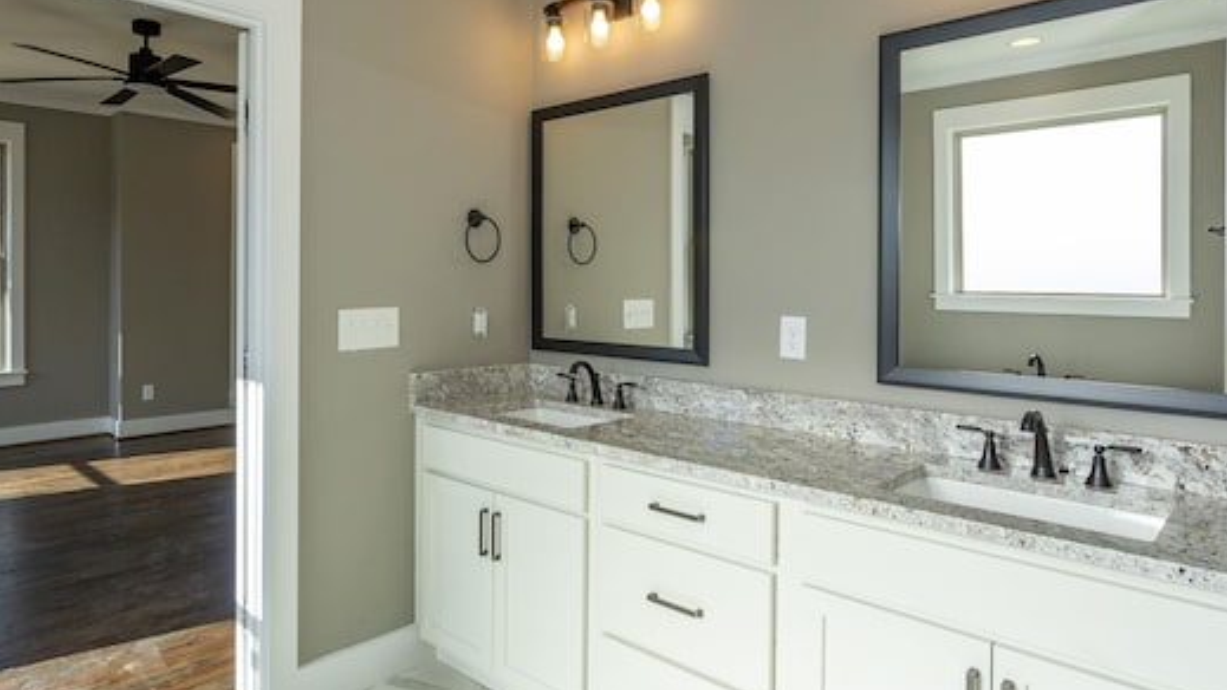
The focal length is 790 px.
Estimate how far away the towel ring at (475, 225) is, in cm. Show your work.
Endpoints: (480, 209), (480, 264)
Physical size: about 20.4 cm
Apparent size = 264 - 209 = 55 px
Depth = focal length * physical size / apparent size = 790 * 20.4 / 55 = 293.0 cm
